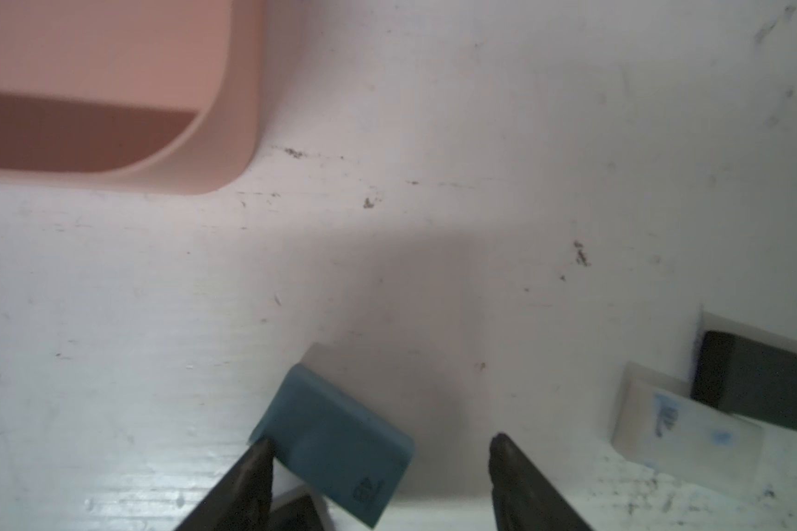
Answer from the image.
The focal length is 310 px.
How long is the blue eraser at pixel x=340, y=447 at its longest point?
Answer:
44mm
